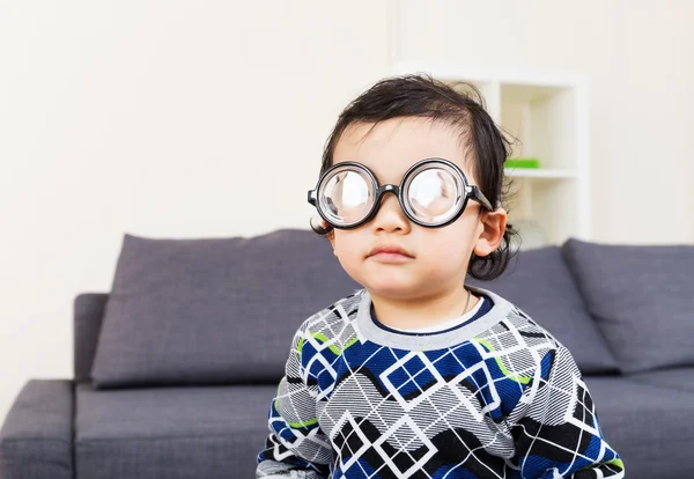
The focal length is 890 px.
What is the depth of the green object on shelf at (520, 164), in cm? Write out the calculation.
Endpoints: (505, 163), (540, 163)
Physical size ≈ 13.0 cm
Apparent size = 540 - 505 = 35 px
Distance from the camera = focal length × physical size / apparent size = 890 × 13.0 / 35 = 330.6 cm
